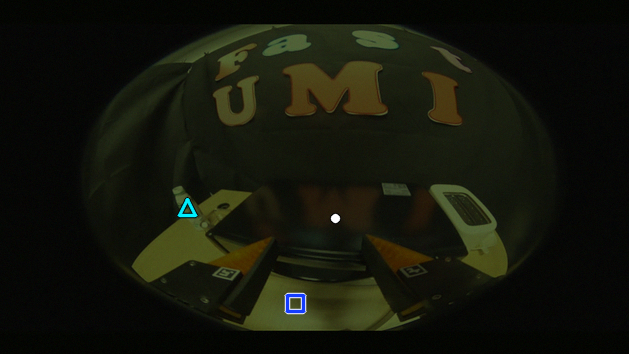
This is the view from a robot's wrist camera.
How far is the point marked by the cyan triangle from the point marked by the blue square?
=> 445 mm
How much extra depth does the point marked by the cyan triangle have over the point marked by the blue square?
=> 177 mm
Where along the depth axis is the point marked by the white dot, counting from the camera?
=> 231 mm
